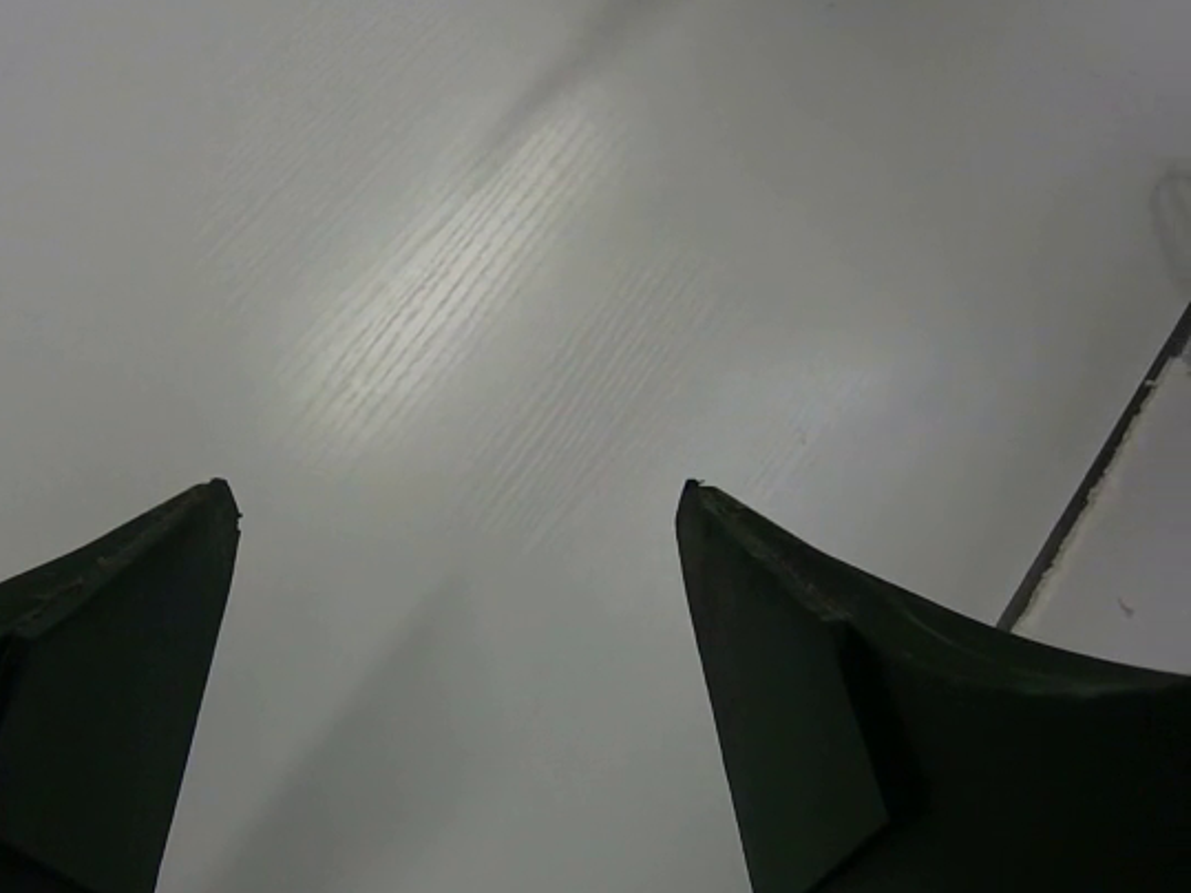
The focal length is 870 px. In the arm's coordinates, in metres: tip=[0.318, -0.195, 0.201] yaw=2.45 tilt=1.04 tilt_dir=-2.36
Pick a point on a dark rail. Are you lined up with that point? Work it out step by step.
Dark rail: pixel (1083, 496)
Going straight down, the gripper lands at: (387, 527)
Gap right in the image ≈ 0.328 m
Gap up in the image ≈ 0.013 m
Image right, in the arm's axes = (cos(yaw), sin(yaw)) = (cos(2.45), sin(2.45)) = (-0.770, 0.638)
Image up, in the arm's axes = (-sin(yaw), cos(yaw)) = (-0.638, -0.770)
Move = gap right × image right + gap up × image up = 0.328 × (-0.770, 0.638) + 0.013 × (-0.638, -0.770) = (-0.261, 0.199) m
New position = tip + move = (0.318, -0.195) + (-0.261, 0.199) = (0.057, 0.004) m
Length of the move = √((-0.261)² + 0.199²) = 0.328 m
Lined up (within 0.02 m)? 0.328 ≥ 0.02, so no
